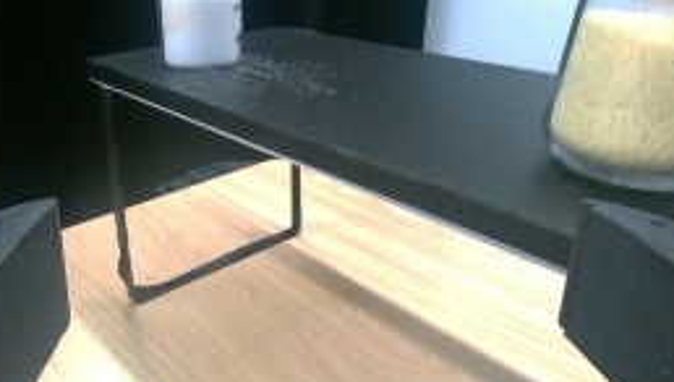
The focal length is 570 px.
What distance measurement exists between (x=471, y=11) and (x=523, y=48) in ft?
0.66

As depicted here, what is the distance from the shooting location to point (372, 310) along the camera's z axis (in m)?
0.58

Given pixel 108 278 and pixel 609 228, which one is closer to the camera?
pixel 609 228

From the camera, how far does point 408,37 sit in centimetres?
187.2

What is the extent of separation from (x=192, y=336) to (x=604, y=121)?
0.42m

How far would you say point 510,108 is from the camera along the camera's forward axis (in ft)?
1.06

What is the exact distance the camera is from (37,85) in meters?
1.27

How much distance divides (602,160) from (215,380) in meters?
0.36

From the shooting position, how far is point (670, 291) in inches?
3.28

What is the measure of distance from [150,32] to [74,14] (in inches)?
8.20

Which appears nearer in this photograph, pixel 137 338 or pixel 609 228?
pixel 609 228

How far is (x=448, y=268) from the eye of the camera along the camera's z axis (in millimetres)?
667

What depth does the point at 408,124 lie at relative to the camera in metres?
0.30

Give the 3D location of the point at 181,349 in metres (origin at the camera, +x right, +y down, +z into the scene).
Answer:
(-0.142, 0.144, 0.506)

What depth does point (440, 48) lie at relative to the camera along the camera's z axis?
75.37 inches

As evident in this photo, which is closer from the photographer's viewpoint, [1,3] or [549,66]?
[1,3]

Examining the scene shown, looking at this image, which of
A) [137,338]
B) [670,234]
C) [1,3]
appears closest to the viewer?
[670,234]

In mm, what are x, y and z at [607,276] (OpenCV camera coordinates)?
(42, 13, 95)

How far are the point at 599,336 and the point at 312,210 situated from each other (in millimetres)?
701

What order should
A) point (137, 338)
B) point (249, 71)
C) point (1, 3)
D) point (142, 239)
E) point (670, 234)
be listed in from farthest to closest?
point (1, 3)
point (142, 239)
point (137, 338)
point (249, 71)
point (670, 234)

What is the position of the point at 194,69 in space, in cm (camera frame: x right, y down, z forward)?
(-10.8, -9.2, 41.9)

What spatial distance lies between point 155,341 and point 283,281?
16.1 centimetres

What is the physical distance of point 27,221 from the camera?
0.266 ft
